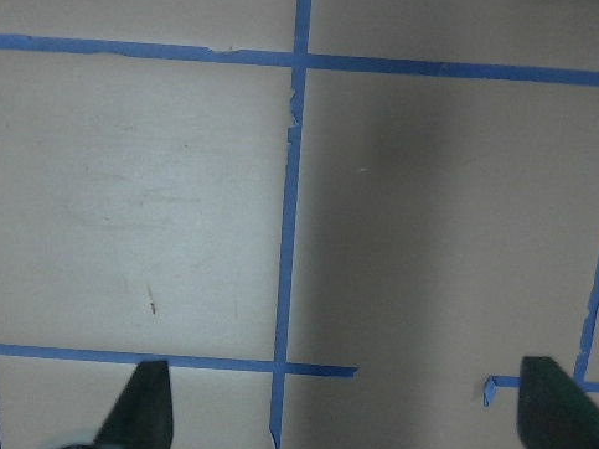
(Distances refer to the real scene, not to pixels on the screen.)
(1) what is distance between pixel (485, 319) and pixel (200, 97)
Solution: around 27.2 centimeters
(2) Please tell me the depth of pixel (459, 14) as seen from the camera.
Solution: around 39.1 centimeters
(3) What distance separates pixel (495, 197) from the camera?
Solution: around 42.4 centimeters
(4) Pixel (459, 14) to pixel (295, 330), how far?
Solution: around 25.8 centimeters
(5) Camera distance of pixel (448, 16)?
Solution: around 39.2 centimeters
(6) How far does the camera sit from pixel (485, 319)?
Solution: around 44.9 centimeters
